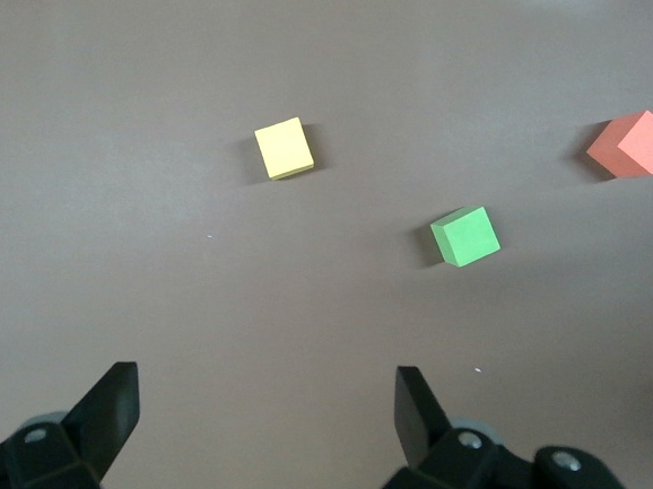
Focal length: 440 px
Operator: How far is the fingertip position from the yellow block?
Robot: 17.1 inches.
